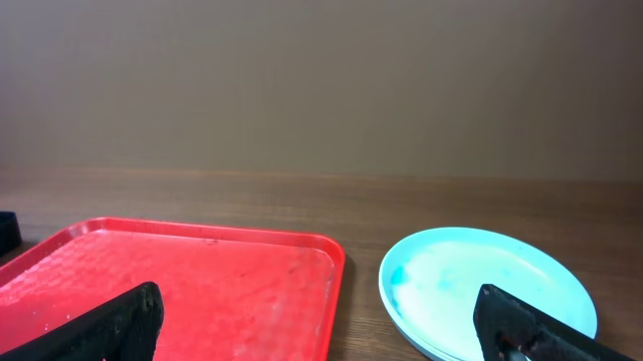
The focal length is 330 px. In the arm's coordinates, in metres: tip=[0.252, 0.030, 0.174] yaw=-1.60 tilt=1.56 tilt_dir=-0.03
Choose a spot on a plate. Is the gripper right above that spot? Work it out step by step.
Plate: at (449, 259)
Spot straight below the gripper: below the picture
Error right in the picture ≈ 0.143 m
Error up in the picture ≈ 0.232 m
Picture right, in the arm's axes = (cos(yaw), sin(yaw)) = (cos(-1.60), sin(-1.60)) = (-0.029, -1.000)
Picture up, in the arm's axes = (-sin(yaw), cos(yaw)) = (1.000, -0.029)
Move = error right * picture right + error up * picture up = 0.143 * (-0.029, -1.000) + 0.232 * (1.000, -0.029) = (0.228, -0.150) m
New position = tip + move = (0.252, 0.030) + (0.228, -0.150) = (0.480, -0.120) m
Length of the move = sqrt(0.228^2 + (-0.150)^2) = 0.273 m
Lined up (within 0.02 m)? 0.273 >= 0.02, so no
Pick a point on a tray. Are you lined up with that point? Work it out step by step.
Tray: at (248, 281)
Spot straight below the gripper: below the picture
Error right in the picture ≈ -0.088 m
Error up in the picture ≈ 0.216 m
Picture right, in the arm's axes = (cos(yaw), sin(yaw)) = (cos(-1.60), sin(-1.60)) = (-0.029, -1.000)
Picture up, in the arm's axes = (-sin(yaw), cos(yaw)) = (1.000, -0.029)
Move = error right * picture right + error up * picture up = -0.088 * (-0.029, -1.000) + 0.216 * (1.000, -0.029) = (0.219, 0.082) m
New position = tip + move = (0.252, 0.030) + (0.219, 0.082) = (0.471, 0.112) m
Length of the move = sqrt(0.219^2 + 0.082^2) = 0.234 m
Lined up (within 0.02 m)? 0.234 >= 0.02, so no
